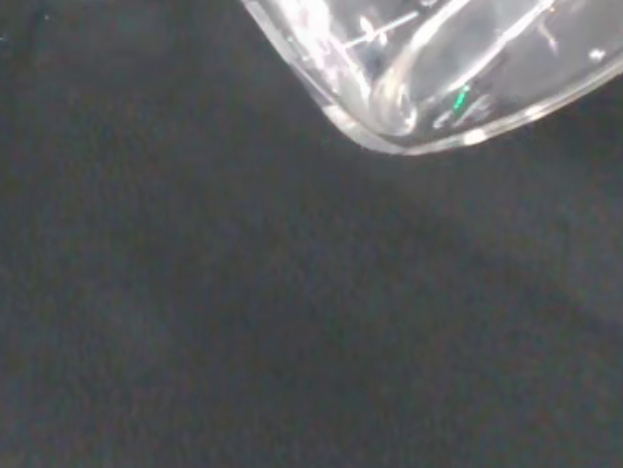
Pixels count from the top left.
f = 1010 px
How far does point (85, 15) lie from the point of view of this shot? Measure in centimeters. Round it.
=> about 25cm
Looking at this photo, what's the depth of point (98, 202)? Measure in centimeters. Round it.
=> about 24cm
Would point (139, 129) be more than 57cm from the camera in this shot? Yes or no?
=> no
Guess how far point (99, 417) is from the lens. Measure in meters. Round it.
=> about 0.23m
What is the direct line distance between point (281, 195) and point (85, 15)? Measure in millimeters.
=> about 68mm
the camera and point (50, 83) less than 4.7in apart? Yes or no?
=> no
